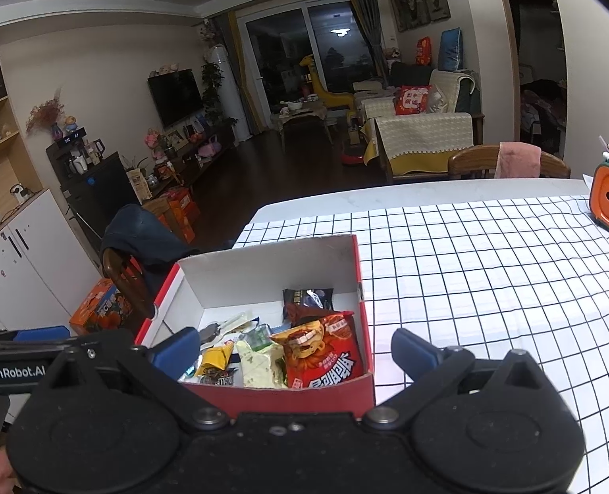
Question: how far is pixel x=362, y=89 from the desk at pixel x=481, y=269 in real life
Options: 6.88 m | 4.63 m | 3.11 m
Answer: 4.63 m

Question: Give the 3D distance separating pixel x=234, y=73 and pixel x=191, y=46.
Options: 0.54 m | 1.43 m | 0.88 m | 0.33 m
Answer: 0.88 m

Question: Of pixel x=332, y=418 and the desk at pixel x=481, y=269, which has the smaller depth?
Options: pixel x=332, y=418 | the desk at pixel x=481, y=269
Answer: pixel x=332, y=418

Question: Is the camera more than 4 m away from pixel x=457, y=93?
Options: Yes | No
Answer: No

